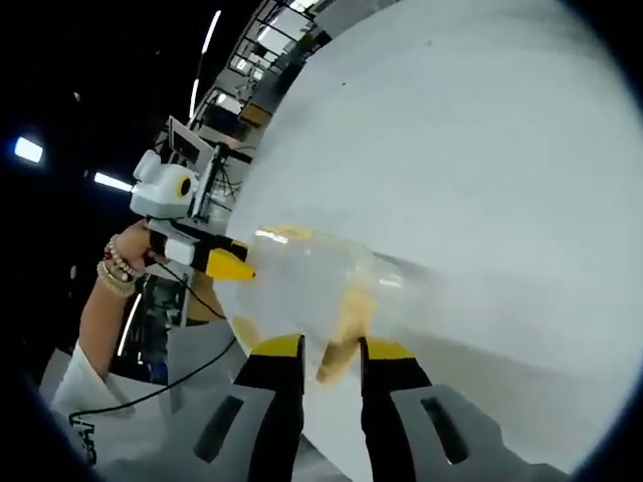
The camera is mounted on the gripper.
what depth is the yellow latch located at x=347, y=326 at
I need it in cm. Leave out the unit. 11.4
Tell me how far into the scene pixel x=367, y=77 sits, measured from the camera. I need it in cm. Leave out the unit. 30.3
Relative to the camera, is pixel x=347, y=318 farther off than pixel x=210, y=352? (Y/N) N.
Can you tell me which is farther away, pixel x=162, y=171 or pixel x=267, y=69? pixel x=267, y=69
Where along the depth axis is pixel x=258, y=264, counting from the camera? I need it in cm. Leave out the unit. 20.3
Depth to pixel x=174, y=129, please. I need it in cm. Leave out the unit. 58.6
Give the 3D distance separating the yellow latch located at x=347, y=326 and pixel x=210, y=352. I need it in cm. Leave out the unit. 41.3
